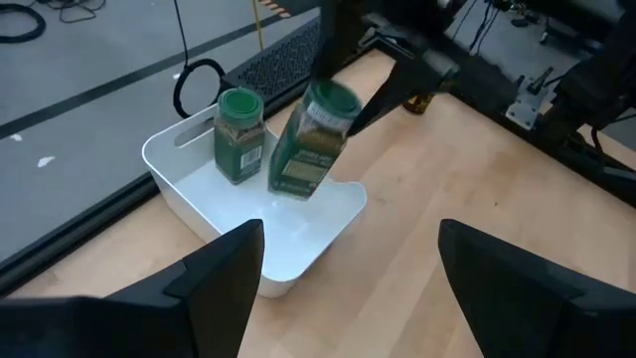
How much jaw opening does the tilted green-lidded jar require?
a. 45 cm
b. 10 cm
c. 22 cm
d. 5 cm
d
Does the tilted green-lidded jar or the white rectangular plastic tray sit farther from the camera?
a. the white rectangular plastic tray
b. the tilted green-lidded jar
a
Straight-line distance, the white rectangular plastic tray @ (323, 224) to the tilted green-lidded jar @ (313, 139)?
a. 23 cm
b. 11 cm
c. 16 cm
c
